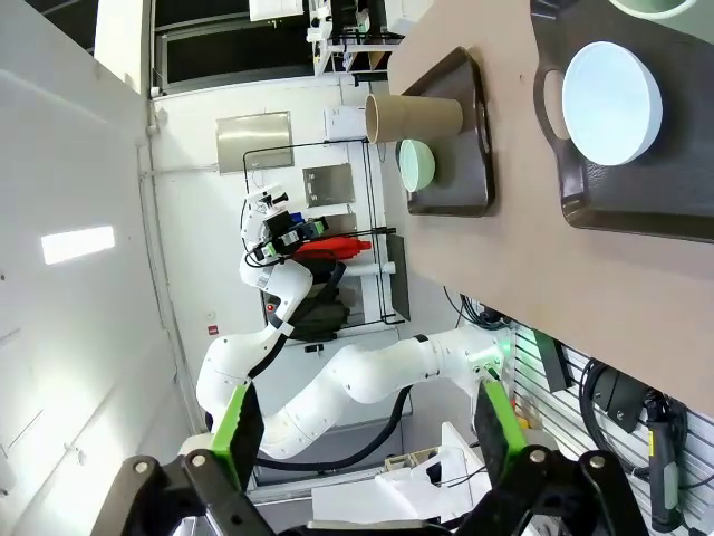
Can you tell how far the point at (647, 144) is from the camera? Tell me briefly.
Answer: Seen from the camera, the point at (647, 144) lies at a depth of 26.2 cm.
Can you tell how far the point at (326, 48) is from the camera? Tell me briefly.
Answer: Seen from the camera, the point at (326, 48) lies at a depth of 279.6 cm.
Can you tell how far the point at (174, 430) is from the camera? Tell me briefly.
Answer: Seen from the camera, the point at (174, 430) lies at a depth of 360.4 cm.
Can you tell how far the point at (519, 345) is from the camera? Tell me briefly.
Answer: Seen from the camera, the point at (519, 345) lies at a depth of 86.0 cm.
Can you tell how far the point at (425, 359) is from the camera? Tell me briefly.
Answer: Seen from the camera, the point at (425, 359) lies at a depth of 90.9 cm.
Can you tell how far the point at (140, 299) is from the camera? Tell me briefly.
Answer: Seen from the camera, the point at (140, 299) lies at a depth of 339.0 cm.
